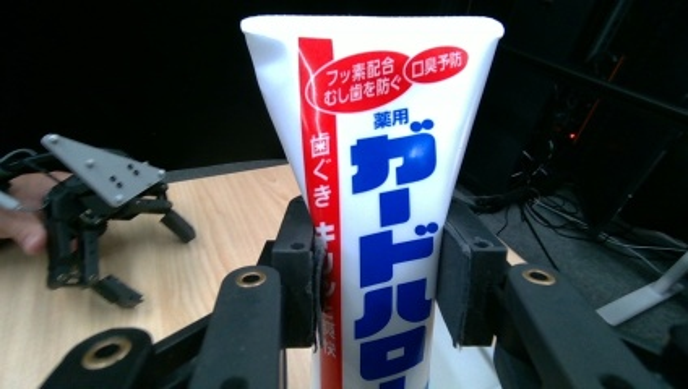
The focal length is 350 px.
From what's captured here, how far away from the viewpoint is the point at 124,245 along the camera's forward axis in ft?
1.306

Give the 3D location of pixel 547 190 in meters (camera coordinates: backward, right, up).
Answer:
(-1.942, 1.137, 0.028)

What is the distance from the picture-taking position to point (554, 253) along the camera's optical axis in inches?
61.58

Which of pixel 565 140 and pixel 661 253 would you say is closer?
pixel 661 253

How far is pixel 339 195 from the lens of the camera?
0.250 ft

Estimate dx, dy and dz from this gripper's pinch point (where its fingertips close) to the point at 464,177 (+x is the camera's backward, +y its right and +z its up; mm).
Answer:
(-1729, 631, 103)

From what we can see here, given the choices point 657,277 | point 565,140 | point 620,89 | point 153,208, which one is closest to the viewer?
point 153,208

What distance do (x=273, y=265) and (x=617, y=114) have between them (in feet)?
7.502

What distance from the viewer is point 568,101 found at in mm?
1751

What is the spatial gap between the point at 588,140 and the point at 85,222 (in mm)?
2278

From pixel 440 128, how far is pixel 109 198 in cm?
30.4

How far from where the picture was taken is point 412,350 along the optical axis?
0.094 m

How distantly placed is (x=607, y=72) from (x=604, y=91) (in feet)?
3.811

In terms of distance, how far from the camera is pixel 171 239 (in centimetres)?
41.6

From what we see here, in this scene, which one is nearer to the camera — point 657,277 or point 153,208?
point 153,208

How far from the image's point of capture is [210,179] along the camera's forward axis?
1.681ft

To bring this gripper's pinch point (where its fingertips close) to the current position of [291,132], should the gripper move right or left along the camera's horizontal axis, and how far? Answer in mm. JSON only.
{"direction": "left", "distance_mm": 20}

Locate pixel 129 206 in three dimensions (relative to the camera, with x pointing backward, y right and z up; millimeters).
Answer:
(-358, -218, -11)

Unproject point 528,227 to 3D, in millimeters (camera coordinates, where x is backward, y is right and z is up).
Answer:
(-1689, 894, -155)

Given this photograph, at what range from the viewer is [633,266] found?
5.140 feet

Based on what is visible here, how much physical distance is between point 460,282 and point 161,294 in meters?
0.356

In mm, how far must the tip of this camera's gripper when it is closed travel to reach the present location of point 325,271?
34

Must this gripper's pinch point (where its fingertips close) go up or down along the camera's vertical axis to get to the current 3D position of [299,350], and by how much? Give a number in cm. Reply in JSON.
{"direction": "down", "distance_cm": 13.7}

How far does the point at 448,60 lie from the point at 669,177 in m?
2.287

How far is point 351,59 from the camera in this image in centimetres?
6.6

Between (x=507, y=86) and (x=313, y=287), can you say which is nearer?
(x=313, y=287)

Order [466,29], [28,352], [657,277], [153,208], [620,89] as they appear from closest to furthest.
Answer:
[466,29]
[28,352]
[153,208]
[620,89]
[657,277]
